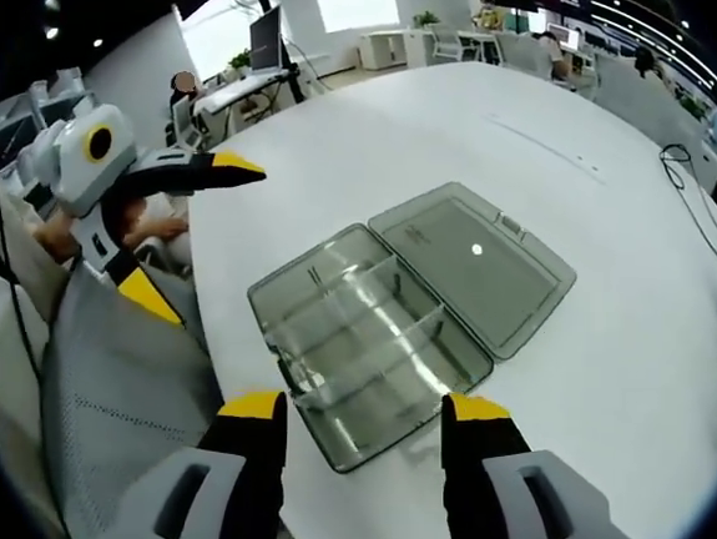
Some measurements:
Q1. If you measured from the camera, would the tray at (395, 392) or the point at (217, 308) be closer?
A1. The tray at (395, 392).

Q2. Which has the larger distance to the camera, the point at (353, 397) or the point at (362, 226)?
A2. The point at (362, 226).

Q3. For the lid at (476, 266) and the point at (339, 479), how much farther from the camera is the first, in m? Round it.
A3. 0.05 meters.

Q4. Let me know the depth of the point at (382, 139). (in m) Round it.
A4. 0.41 meters.

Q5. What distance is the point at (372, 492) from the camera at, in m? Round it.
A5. 0.14 meters.

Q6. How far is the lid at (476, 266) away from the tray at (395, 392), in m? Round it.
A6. 0.12 meters.

